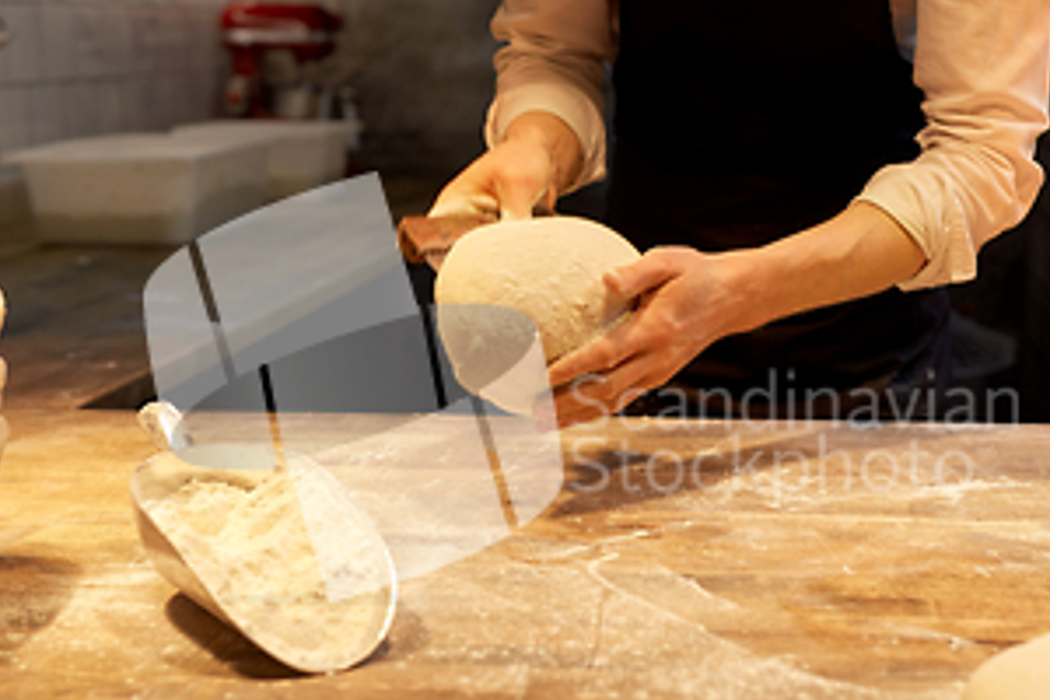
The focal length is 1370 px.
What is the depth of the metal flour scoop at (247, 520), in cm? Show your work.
Endpoints: (141, 419), (396, 602)
Actual size ≈ 21.4 cm
Size in the image = √((396 - 141)² + (602 - 419)²) = 314 px
Depth = focal length × actual size / size in the image = 1370 × 21.4 / 314 = 93.4 cm
